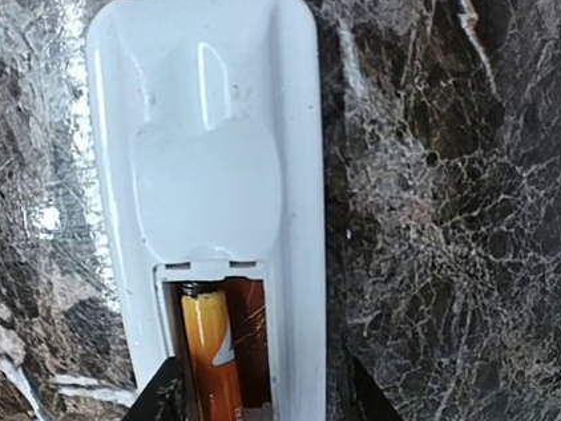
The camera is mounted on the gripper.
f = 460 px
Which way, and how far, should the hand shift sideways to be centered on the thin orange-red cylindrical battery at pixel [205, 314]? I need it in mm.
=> Left: 11mm
